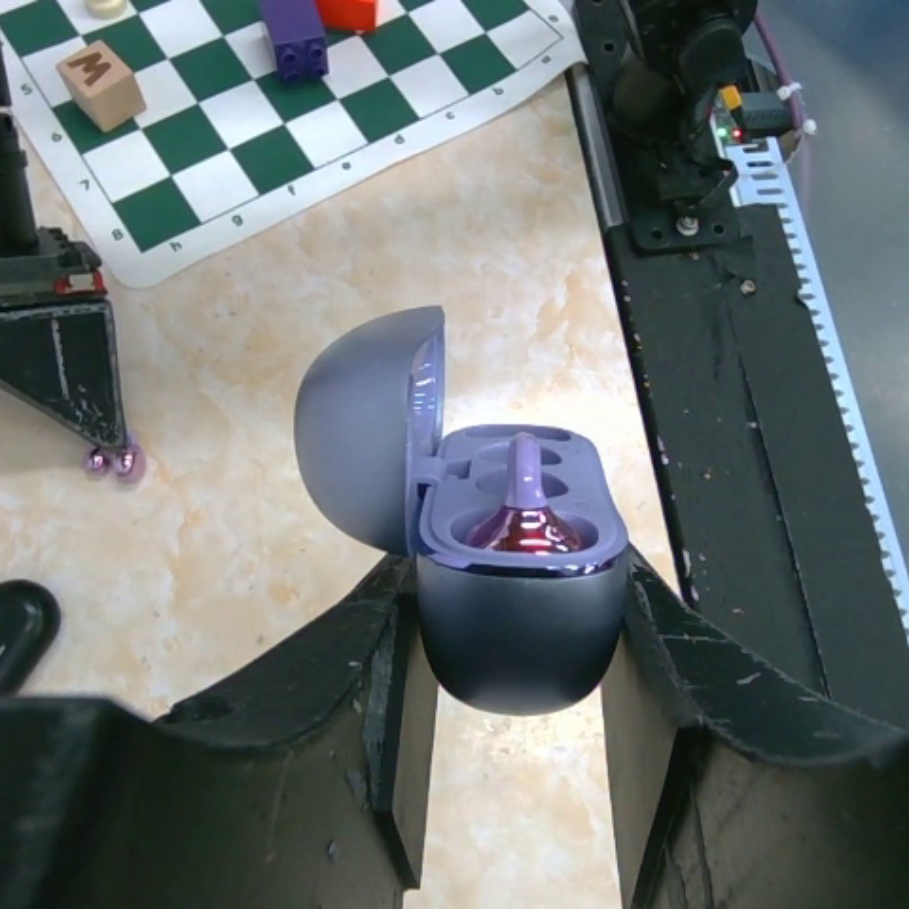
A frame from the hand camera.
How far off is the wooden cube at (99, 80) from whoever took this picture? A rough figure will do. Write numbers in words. Forty-five centimetres.
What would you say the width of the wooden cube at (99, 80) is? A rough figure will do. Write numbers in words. Three centimetres.
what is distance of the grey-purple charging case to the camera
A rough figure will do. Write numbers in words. Ten centimetres.
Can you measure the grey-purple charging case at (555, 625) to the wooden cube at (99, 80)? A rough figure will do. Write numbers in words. Forty-nine centimetres.
